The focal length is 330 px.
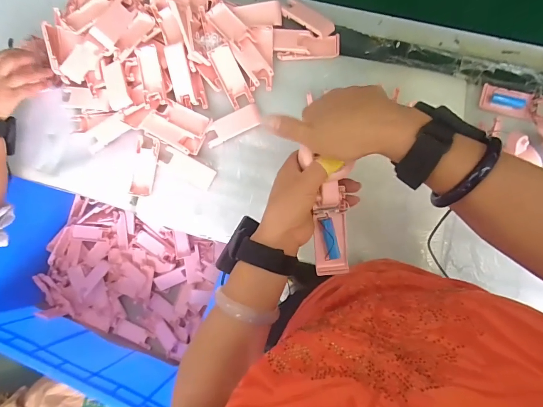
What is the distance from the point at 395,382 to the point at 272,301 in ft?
0.507

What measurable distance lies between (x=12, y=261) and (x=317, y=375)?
2.679 feet

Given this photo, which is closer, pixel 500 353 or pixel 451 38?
pixel 500 353

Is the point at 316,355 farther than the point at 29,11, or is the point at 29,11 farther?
the point at 29,11

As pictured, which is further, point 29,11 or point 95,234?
point 95,234

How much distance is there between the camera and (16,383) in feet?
4.352

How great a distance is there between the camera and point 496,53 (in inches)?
21.53

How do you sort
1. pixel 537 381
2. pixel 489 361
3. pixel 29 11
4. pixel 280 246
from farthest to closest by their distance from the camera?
pixel 29 11 > pixel 280 246 > pixel 489 361 > pixel 537 381

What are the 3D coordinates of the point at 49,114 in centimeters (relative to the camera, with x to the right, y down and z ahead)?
(-41.7, -16.8, 61.7)

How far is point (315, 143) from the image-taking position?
1.034 feet

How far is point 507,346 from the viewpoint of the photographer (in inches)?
8.13

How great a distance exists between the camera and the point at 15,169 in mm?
617

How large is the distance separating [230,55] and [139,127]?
0.661ft

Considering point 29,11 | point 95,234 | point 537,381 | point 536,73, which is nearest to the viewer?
point 537,381

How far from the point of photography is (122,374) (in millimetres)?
718

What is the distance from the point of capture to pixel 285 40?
564 mm

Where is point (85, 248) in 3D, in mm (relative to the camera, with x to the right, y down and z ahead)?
(-485, 118, 854)

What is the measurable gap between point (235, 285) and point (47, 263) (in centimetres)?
73.3

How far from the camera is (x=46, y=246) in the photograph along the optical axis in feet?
2.720

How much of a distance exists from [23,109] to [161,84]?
10.75 inches

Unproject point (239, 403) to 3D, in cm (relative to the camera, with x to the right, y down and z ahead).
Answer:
(-2.3, 14.4, 23.6)

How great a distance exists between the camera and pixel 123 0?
1.922 ft

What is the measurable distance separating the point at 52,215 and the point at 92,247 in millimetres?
122
